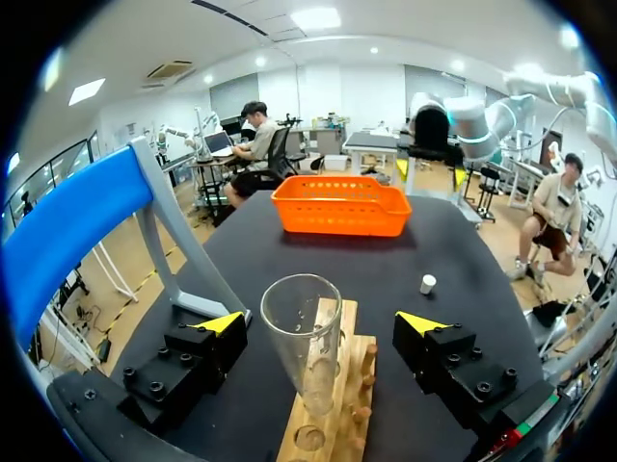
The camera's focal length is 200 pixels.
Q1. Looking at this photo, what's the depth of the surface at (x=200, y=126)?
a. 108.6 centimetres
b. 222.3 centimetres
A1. b.

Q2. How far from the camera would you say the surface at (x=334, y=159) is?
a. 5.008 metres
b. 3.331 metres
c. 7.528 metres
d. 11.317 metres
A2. b.

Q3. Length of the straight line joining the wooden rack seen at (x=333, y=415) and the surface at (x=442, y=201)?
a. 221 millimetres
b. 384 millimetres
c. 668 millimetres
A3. c.

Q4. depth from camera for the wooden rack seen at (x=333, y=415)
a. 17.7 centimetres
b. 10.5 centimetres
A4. b.

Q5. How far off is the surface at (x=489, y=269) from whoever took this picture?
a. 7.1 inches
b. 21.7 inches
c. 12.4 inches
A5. c.

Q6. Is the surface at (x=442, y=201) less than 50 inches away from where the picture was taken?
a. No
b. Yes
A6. b.

